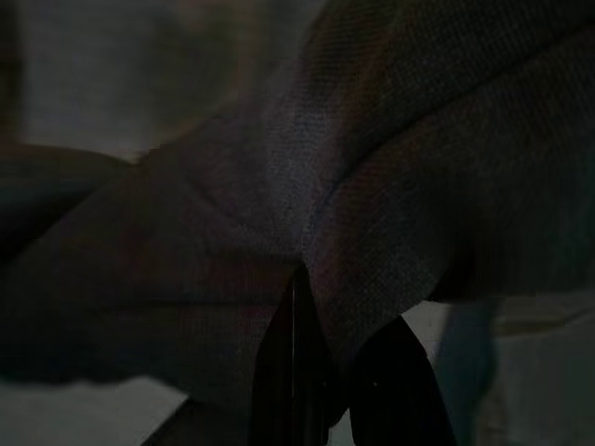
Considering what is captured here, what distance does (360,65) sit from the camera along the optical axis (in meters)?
0.064

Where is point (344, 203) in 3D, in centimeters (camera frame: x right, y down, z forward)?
(0.8, -0.3, 6.4)

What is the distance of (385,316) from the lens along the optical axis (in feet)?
0.218

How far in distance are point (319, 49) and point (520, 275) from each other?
0.178 feet

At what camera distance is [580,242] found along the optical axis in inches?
2.38

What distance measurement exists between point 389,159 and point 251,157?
0.178 ft

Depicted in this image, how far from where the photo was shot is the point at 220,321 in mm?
105

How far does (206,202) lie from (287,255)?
0.112ft

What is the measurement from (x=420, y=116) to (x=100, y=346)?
4.85 inches

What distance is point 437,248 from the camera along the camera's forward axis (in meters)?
0.064

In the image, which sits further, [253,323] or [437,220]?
[253,323]

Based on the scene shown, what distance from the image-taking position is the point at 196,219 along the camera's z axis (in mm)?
121

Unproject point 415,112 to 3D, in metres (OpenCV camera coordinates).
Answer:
(0.019, -0.017, 0.061)

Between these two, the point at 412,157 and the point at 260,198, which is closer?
the point at 412,157

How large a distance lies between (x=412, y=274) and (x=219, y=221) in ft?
0.227

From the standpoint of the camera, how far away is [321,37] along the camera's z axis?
0.224 ft

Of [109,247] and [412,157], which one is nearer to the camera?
[412,157]

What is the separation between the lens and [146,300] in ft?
0.394

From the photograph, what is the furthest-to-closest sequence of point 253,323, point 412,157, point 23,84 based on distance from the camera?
point 23,84
point 253,323
point 412,157

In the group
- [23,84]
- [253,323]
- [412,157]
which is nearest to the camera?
[412,157]

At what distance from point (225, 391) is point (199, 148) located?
2.98 inches

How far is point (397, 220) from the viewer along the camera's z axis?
0.197ft

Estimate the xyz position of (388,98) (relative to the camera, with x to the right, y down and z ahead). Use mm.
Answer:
(15, -20, 61)
